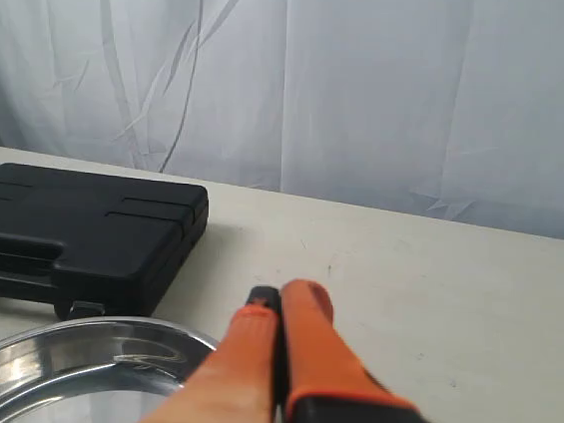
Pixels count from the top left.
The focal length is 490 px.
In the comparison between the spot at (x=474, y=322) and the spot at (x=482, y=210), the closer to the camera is the spot at (x=474, y=322).
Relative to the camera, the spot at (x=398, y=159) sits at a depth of 69.9 centimetres.
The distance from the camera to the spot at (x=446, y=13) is 59.5 centimetres.
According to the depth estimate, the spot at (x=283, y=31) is 67.2 centimetres from the camera.
